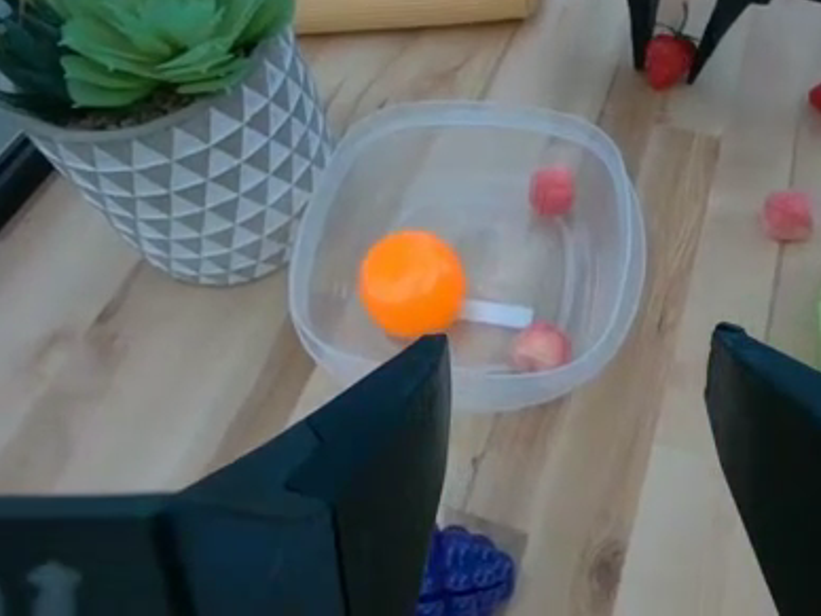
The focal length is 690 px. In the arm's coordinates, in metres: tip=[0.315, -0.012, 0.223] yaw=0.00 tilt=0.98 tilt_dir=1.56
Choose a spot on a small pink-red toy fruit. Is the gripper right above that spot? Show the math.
Small pink-red toy fruit: at (542, 341)
Where the gripper would land: (529, 601)
Gap right in the image ≈ 0.007 m
Gap up in the image ≈ 0.112 m
Image right, in the arm's axes = (cos(yaw), sin(yaw)) = (cos(0.00), sin(0.00)) = (1.000, 0.000)
Image up, in the arm's axes = (-sin(yaw), cos(yaw)) = (0.000, 1.000)
Move = gap right · image right + gap up · image up = 0.007 · (1.000, 0.000) + 0.112 · (0.000, 1.000) = (0.007, 0.112) m
Target = tip + move = (0.315, -0.012) + (0.007, 0.112) = (0.322, 0.100) m
Distance to move = √(0.007² + 0.112²) = 0.112 m
Lined up (within 0.02 m)? 0.112 ≥ 0.02, so no
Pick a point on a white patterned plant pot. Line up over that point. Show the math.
White patterned plant pot: at (195, 178)
Where the gripper would land: (529, 601)
Gap right in the image ≈ -0.153 m
Gap up in the image ≈ 0.158 m
Image right, in the arm's axes = (cos(yaw), sin(yaw)) = (cos(0.00), sin(0.00)) = (1.000, 0.000)
Image up, in the arm's axes = (-sin(yaw), cos(yaw)) = (0.000, 1.000)
Move = gap right · image right + gap up · image up = -0.153 · (1.000, 0.000) + 0.158 · (0.000, 1.000) = (-0.153, 0.158) m
Target = tip + move = (0.315, -0.012) + (-0.153, 0.158) = (0.162, 0.146) m
Distance to move = √((-0.153)² + 0.158²) = 0.220 m
Lined up to begin with (within 0.02 m)? 0.220 ≥ 0.02, so no
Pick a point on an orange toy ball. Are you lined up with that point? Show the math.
Orange toy ball: at (411, 276)
Where the gripper would land: (529, 601)
Gap right in the image ≈ -0.057 m
Gap up in the image ≈ 0.133 m
Image right, in the arm's axes = (cos(yaw), sin(yaw)) = (cos(0.00), sin(0.00)) = (1.000, 0.000)
Image up, in the arm's axes = (-sin(yaw), cos(yaw)) = (0.000, 1.000)
Move = gap right · image right + gap up · image up = -0.057 · (1.000, 0.000) + 0.133 · (0.000, 1.000) = (-0.057, 0.133) m
Target = tip + move = (0.315, -0.012) + (-0.057, 0.133) = (0.258, 0.121) m
Distance to move = √((-0.057)² + 0.133²) = 0.145 m
Lined up (within 0.02 m)? 0.145 ≥ 0.02, so no
